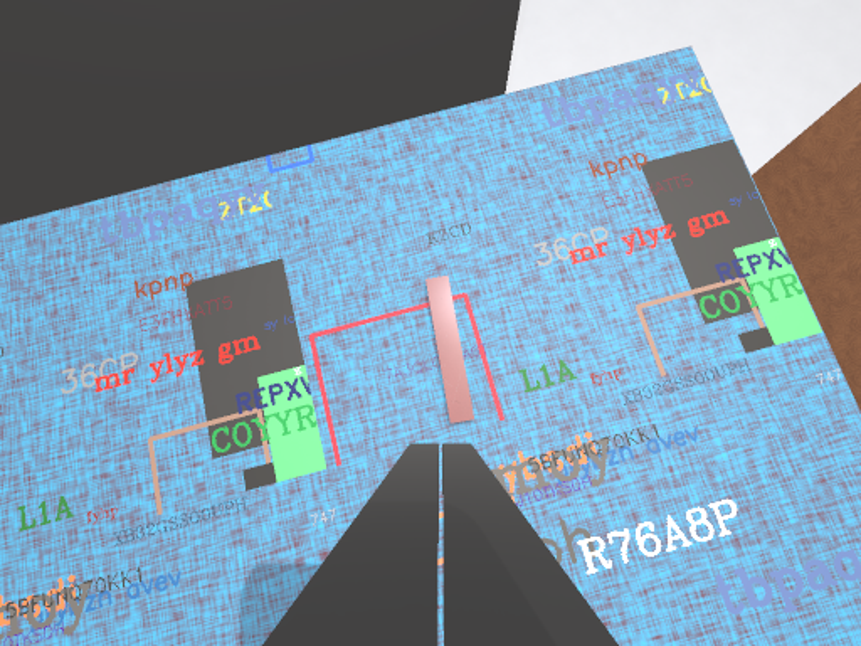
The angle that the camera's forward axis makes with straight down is 13°.
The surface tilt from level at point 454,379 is 0°.
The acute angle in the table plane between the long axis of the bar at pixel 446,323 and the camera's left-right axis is 81°.
